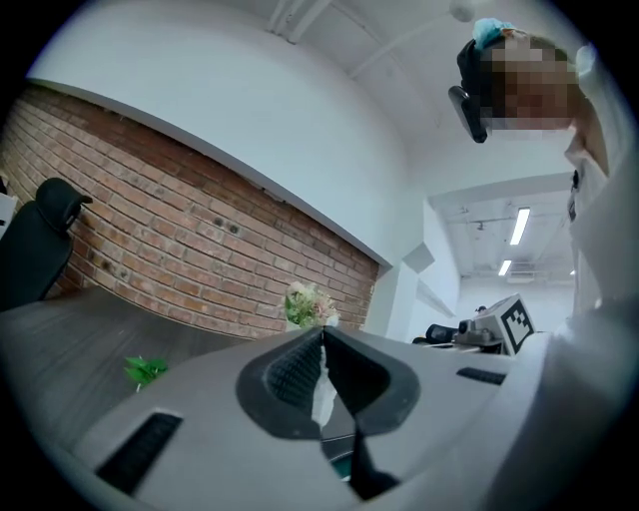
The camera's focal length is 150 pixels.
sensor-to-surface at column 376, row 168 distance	41 inches
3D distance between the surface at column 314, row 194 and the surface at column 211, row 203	18 inches
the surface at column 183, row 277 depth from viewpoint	19 inches
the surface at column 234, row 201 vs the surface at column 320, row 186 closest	the surface at column 234, row 201
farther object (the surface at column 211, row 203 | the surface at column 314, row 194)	the surface at column 314, row 194
